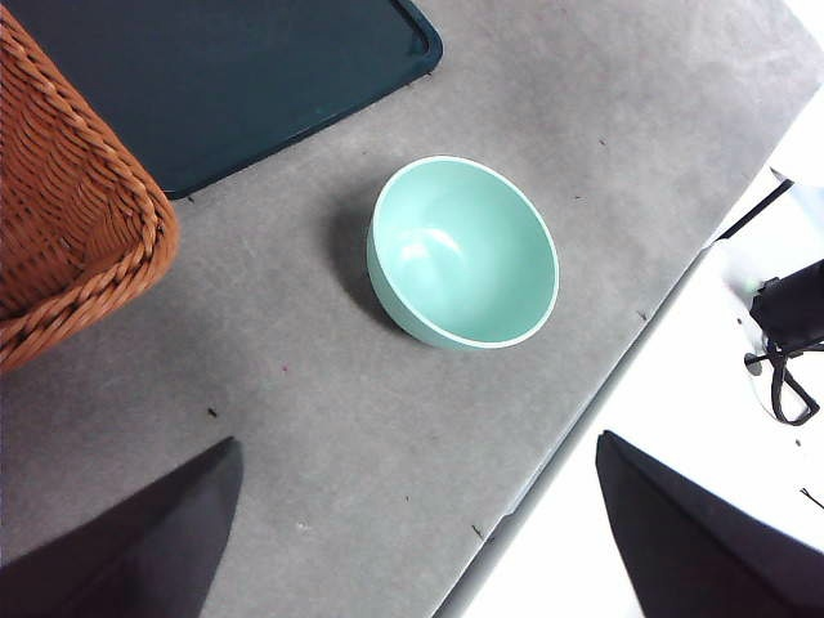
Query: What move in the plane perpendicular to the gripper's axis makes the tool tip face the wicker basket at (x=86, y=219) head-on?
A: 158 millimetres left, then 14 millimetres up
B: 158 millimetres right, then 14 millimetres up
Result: A
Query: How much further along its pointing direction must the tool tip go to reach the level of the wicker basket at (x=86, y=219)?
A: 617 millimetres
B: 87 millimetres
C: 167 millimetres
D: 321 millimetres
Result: C
